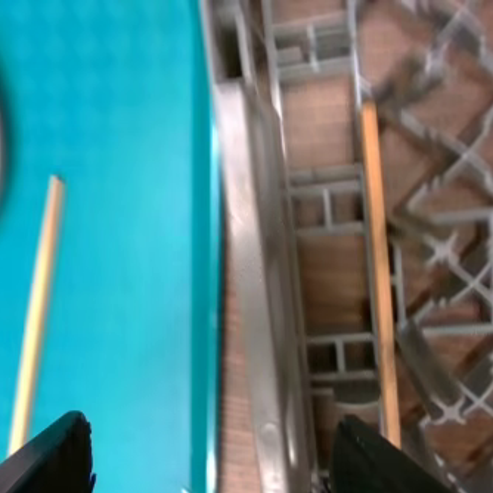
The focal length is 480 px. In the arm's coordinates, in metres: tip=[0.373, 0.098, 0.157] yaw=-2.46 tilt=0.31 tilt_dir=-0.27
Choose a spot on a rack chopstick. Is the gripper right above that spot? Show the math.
Rack chopstick: at (378, 266)
Spot straight below the gripper: (241, 344)
Offset right in the picture ~ 0.053 m
Offset up in the picture ~ 0.011 m
Picture right, in the arm's axes = (cos(yaw), sin(yaw)) = (cos(-2.46), sin(-2.46)) = (-0.777, -0.630)
Picture up, in the arm's axes = (-sin(yaw), cos(yaw)) = (0.630, -0.777)
Move = offset right * picture right + offset up * picture up = 0.053 * (-0.777, -0.630) + 0.011 * (0.630, -0.777) = (-0.034, -0.042) m
Target = tip + move = (0.373, 0.098) + (-0.034, -0.042) = (0.339, 0.056) m
Distance to move = sqrt((-0.034)**2 + (-0.042)**2) = 0.054 m
Lined up (within 0.02 m)? 0.054 >= 0.02, so no
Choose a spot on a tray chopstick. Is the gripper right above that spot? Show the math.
Tray chopstick: at (37, 312)
Spot straight below the gripper: (241, 344)
Offset right in the picture ~ -0.127 m
Offset up in the picture ~ -0.025 m, ignoring height (the point only appears above the landing spot because of the viewpoint)
Picture right, in the arm's axes = (cos(yaw), sin(yaw)) = (cos(-2.46), sin(-2.46)) = (-0.777, -0.630)
Picture up, in the arm's axes = (-sin(yaw), cos(yaw)) = (0.630, -0.777)
Move = offset right * picture right + offset up * picture up = -0.127 * (-0.777, -0.630) + (-0.025) * (0.630, -0.777) = (0.083, 0.099) m
Target = tip + move = (0.373, 0.098) + (0.083, 0.099) = (0.456, 0.197) m
Distance to move = sqrt(0.083**2 + 0.099**2) = 0.129 m
Lined up (within 0.02 m)? 0.129 >= 0.02, so no
